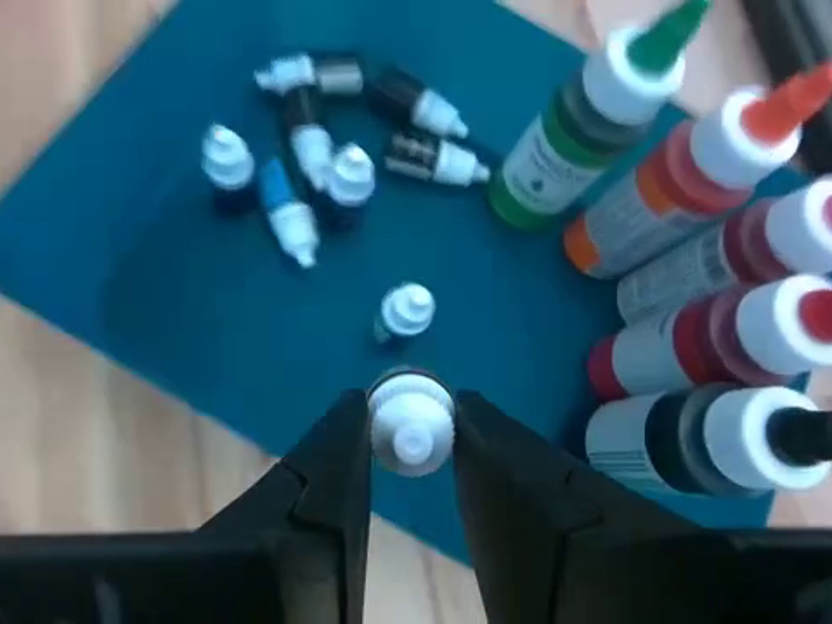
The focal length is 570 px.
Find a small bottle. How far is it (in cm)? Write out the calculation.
Location: (425, 156)
Edge pixels: (388, 148), (489, 173)
Size in the image = sqrt((489 - 388)^2 + (173 - 148)^2) = 104 px
Physical size: about 4.7 cm
Depth = focal length * physical size / size in the image = 570 * 4.7 / 104 = 25.8 cm
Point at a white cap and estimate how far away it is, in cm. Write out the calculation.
Location: (747, 461)
Edge pixels: (763, 389), (770, 488)
Size in the image = sqrt((770 - 763)^2 + (488 - 389)^2) = 99 px
Physical size: about 2.6 cm
Depth = focal length * physical size / size in the image = 570 * 2.6 / 99 = 15.0 cm
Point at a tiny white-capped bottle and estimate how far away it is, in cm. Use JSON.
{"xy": [409, 397], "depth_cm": 10.1}
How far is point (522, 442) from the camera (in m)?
0.081
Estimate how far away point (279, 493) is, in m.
0.067
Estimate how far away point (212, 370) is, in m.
0.227
